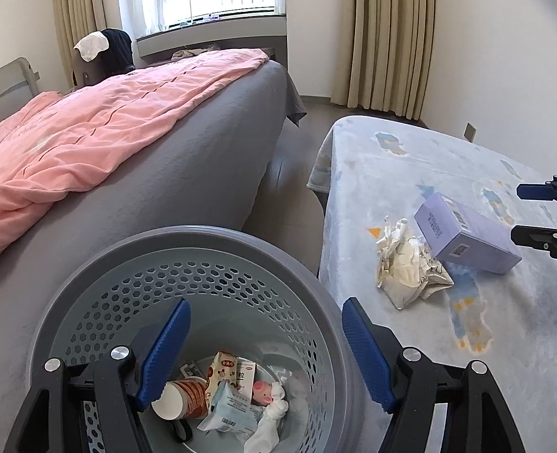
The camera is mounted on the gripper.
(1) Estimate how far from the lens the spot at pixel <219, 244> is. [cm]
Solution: 21 centimetres
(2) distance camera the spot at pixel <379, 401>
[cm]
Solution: 6 centimetres
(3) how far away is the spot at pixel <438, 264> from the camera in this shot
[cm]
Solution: 16 centimetres
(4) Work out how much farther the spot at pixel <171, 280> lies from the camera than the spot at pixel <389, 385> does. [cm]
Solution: 18 centimetres
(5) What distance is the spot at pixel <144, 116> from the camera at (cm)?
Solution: 38 centimetres
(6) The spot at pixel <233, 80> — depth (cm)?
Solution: 60 centimetres
